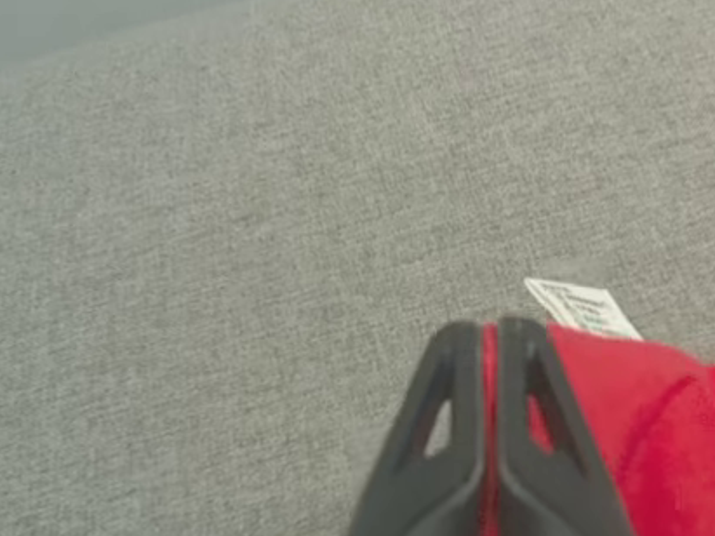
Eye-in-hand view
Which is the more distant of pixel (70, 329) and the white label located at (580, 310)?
Pixel (70, 329).
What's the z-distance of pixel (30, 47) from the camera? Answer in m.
0.582 m.
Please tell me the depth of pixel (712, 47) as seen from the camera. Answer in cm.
21.2 cm.
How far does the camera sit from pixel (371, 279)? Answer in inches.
7.7 in.
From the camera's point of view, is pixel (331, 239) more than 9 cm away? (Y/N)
Y.
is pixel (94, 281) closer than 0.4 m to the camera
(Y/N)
Y.
